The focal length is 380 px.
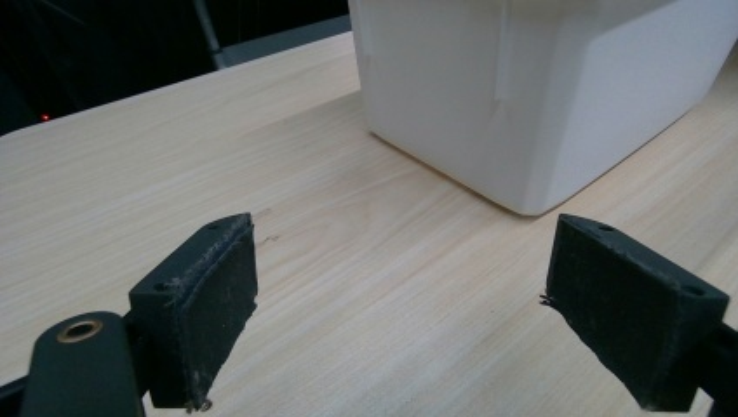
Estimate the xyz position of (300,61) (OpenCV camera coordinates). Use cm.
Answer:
(-8.5, -18.2, 46.6)

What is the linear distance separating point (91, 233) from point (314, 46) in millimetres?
362

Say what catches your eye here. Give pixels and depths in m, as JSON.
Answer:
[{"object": "tub", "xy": [530, 96], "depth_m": 0.184}]

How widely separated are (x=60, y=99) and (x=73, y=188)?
0.99 m

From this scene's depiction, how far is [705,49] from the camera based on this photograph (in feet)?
0.82

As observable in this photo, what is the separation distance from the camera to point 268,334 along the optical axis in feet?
0.61

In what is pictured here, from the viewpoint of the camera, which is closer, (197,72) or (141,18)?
(141,18)

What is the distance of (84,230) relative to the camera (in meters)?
0.26

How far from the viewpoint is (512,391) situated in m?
0.15

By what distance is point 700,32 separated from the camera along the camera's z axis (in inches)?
9.08

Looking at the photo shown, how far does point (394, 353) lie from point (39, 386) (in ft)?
0.46

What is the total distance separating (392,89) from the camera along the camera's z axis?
0.26 m

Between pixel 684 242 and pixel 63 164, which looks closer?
pixel 684 242

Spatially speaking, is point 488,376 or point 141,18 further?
point 141,18

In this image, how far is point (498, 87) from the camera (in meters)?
0.19

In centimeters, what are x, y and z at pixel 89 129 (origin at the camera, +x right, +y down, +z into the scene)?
(-28.5, -8.1, 38.2)

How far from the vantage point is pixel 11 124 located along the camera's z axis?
3.073 feet

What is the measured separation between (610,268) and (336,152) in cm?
24.6
